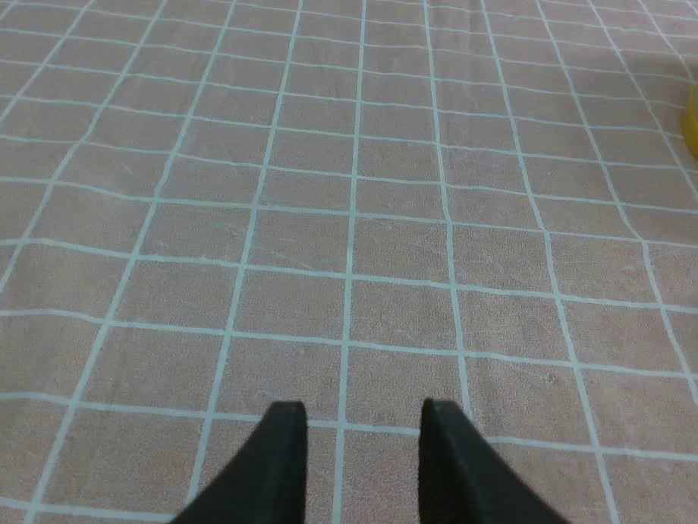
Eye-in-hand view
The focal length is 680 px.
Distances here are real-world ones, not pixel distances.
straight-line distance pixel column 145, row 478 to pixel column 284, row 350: 7 centimeters
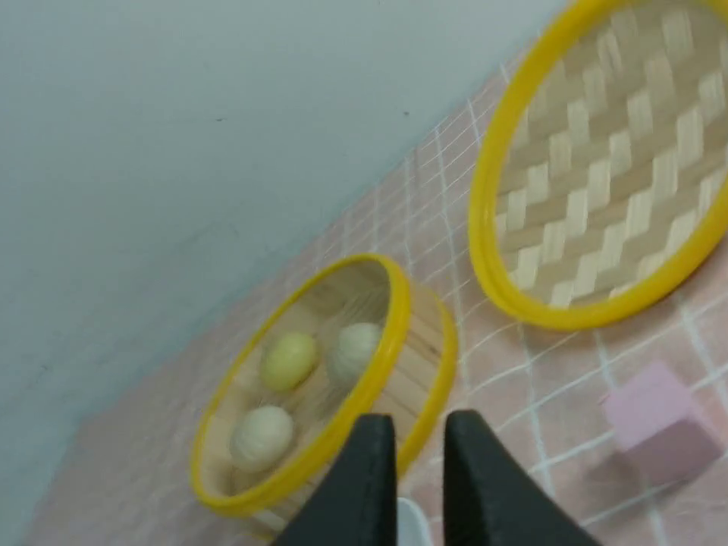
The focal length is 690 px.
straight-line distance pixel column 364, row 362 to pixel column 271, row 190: 36 centimeters
